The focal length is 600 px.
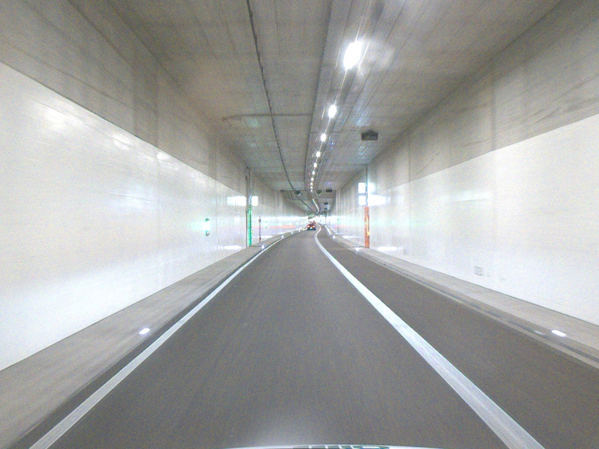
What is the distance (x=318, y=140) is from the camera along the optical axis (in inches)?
1020

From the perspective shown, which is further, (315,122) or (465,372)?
(315,122)

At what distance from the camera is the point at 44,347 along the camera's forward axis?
720cm

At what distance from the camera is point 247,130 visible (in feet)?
75.4

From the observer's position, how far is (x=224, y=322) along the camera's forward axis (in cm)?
961

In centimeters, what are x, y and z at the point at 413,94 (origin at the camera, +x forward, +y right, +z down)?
(1674, 317, -345)

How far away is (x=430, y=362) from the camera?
6.99 meters

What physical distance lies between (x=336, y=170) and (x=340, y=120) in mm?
20373

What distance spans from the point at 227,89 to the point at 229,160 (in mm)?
12243

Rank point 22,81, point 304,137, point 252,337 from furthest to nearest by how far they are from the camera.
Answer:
point 304,137 → point 252,337 → point 22,81

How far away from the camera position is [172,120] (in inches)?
586

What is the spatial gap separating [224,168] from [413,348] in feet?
63.6

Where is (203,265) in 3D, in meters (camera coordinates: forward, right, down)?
(19.73, -3.14, 1.28)

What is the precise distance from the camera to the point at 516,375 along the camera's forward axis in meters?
6.35

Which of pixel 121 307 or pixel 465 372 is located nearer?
pixel 465 372

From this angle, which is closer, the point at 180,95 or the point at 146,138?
the point at 146,138

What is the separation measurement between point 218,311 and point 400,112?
10.8 metres

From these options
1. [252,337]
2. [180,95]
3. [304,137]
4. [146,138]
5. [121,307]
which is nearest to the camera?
[252,337]

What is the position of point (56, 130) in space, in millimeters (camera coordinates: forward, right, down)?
(7648, -3053, -1131)

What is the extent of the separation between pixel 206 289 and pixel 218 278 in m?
2.93

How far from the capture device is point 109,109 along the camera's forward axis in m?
9.78

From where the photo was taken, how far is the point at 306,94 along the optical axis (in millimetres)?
16784

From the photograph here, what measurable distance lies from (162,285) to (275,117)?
838cm
